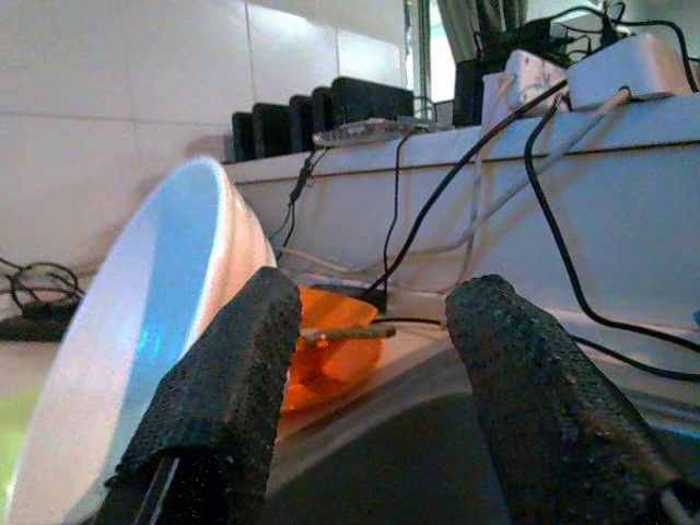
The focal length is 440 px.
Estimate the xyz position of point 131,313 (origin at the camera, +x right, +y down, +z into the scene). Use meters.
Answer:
(-0.123, 0.030, 0.245)

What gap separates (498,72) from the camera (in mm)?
481

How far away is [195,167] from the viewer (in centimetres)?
20.2

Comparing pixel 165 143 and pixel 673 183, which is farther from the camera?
pixel 165 143

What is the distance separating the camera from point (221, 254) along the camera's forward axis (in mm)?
125

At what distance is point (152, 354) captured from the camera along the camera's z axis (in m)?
0.240

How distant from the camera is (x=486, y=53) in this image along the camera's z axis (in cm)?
49.2

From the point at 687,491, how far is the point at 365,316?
0.356m

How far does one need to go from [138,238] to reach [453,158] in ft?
1.084

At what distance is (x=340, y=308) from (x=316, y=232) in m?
0.224

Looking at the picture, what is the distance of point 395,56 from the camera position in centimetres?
127.6

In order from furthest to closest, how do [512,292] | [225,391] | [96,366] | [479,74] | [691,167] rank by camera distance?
[479,74], [691,167], [96,366], [512,292], [225,391]

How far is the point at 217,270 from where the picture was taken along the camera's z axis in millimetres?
122

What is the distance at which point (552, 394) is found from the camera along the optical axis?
0.211 ft

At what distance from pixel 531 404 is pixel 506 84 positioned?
424 millimetres

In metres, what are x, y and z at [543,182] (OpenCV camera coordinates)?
(0.179, -0.073, 0.405)

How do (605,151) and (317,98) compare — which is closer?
(605,151)

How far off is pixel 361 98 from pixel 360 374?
18.00 inches

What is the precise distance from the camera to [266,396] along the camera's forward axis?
68 millimetres

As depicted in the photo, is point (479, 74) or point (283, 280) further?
point (479, 74)

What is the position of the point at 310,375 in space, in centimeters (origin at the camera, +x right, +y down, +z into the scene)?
(-3.7, 10.5, 39.8)

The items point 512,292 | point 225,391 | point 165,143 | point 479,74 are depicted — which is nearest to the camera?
point 225,391

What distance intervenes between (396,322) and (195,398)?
480 millimetres
